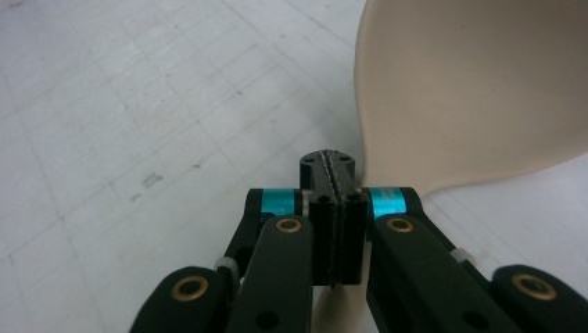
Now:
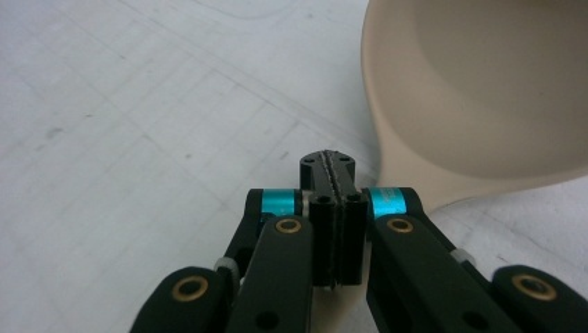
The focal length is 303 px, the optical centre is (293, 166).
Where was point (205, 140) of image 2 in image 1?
hidden
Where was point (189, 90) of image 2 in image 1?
hidden
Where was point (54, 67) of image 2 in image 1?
[155, 87]
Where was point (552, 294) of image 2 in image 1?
on the gripper
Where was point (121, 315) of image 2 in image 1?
out of view
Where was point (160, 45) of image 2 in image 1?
[289, 87]
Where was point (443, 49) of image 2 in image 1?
out of view
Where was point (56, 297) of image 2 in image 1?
out of view
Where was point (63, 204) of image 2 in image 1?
hidden
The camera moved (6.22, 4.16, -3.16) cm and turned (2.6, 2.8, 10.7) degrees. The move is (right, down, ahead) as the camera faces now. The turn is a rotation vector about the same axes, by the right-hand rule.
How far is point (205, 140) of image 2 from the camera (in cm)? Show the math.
Match in image 1: hidden, so can't triangulate
Depth ≈ 13.8 cm
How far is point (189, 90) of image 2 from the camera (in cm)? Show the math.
Match in image 1: hidden, so can't triangulate
Depth ≈ 15.3 cm
